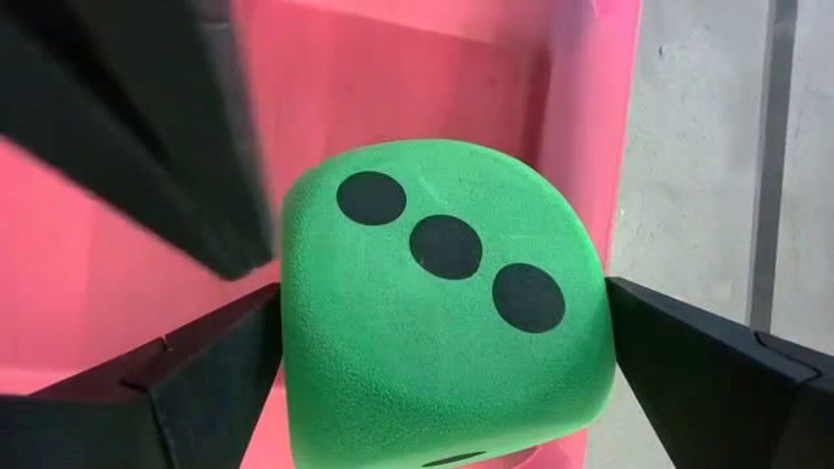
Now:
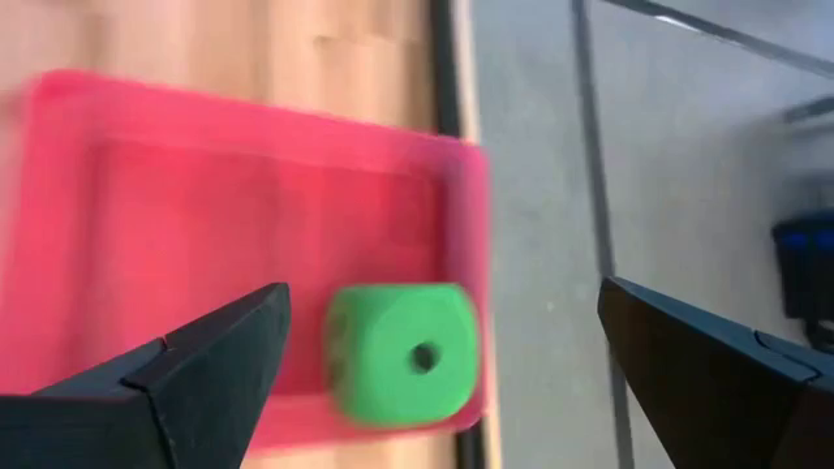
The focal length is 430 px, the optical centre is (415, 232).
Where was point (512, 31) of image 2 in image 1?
out of view
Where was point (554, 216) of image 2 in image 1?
[701, 197]
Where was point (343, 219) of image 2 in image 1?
[358, 144]
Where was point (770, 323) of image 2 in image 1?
out of view
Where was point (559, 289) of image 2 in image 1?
[691, 287]
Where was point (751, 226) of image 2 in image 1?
out of view
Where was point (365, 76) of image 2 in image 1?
out of view
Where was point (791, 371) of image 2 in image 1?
on the gripper
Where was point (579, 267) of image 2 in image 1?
[723, 264]
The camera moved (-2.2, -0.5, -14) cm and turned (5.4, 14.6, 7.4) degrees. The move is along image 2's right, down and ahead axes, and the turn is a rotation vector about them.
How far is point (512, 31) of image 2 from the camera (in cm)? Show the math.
Match in image 1: out of view, so can't triangulate
Depth by eye ≈ 153.2 cm
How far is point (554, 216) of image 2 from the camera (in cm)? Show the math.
Match in image 1: (701, 197)
Lens distortion: small
Corrected for the turn = (701, 197) rotated by (-5.4, -14.6, -7.4) degrees = (559, 214)
Parallax in x = 559 - 554 = 5 px, too small to triangulate
Depth by eye ≈ 150.2 cm
